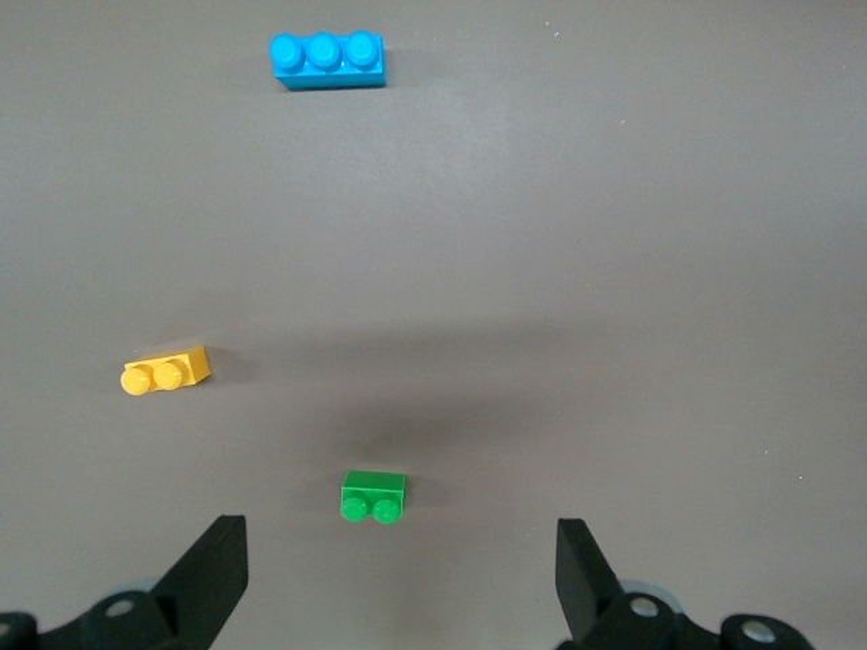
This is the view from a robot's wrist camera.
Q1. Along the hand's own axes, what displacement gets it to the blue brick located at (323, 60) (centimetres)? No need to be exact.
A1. The fingertips will meet the blue brick located at (323, 60) after a gripper-frame move of 9 centimetres to the left, 26 centimetres up and 30 centimetres forward.

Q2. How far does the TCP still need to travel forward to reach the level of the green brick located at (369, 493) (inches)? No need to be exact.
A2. The green brick located at (369, 493): 14 inches.

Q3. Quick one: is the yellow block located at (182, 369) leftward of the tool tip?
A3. Yes

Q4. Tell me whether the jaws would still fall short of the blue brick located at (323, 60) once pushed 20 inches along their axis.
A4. No

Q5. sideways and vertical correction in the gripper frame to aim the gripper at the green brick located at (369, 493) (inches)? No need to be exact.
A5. In the gripper's frame, pointing the fingers straight at the green brick located at (369, 493) calls for a shift of 2 inches to the left and 5 inches down.

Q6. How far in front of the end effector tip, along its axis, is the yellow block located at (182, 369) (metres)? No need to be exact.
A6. 0.33 metres ahead.

